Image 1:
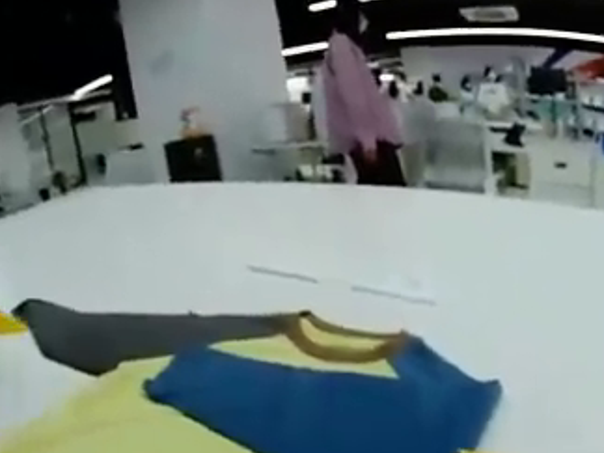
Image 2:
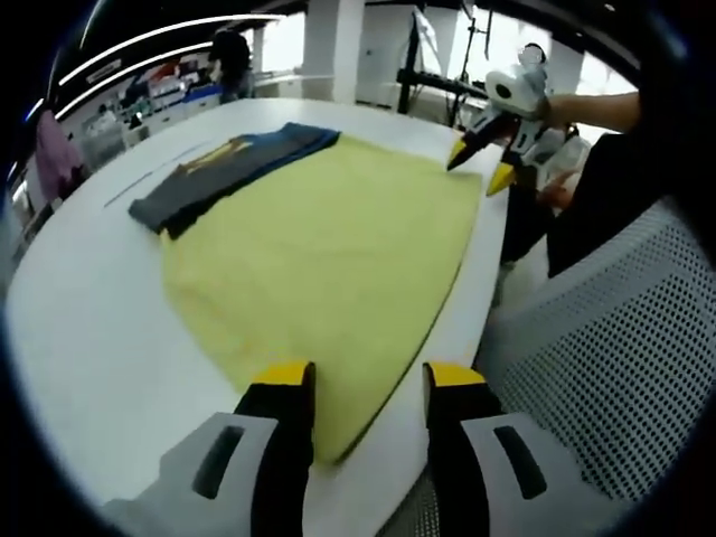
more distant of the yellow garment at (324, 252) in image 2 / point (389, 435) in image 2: the yellow garment at (324, 252) in image 2
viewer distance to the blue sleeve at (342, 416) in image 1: 0.29 metres
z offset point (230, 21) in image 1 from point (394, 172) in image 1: 1.04 metres
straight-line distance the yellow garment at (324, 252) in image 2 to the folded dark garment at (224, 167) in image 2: 0.24 metres
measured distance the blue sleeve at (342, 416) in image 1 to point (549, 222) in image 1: 0.63 metres
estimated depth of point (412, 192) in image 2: 0.25 metres
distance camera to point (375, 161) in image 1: 1.88 metres
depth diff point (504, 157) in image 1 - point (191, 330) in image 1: 1.62 metres
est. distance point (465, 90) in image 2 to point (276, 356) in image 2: 0.79 metres
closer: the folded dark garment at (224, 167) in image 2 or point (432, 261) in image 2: point (432, 261) in image 2
